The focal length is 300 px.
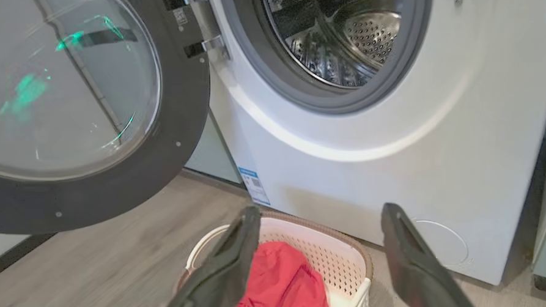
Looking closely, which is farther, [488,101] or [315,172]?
[315,172]

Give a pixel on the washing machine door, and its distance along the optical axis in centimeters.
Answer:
(172, 129), 53.6 centimeters

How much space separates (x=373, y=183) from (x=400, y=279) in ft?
1.41

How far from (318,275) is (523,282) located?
0.36 metres

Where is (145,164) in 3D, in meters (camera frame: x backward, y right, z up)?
(-0.528, -0.208, -0.019)

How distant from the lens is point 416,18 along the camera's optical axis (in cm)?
31.7

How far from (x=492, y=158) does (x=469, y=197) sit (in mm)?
76

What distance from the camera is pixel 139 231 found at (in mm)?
889

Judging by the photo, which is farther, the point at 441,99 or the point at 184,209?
the point at 184,209

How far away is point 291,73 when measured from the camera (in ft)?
1.74

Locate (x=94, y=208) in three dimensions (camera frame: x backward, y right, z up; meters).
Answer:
(-0.501, -0.274, -0.087)

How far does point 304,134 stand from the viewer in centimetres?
55.1

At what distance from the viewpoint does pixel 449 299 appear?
2.44 inches

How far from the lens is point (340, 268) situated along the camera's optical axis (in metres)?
0.50

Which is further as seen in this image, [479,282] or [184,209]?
[184,209]

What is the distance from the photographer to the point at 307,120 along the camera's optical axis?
530 millimetres

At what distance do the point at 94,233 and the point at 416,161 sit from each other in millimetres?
939

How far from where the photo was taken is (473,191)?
14.48 inches
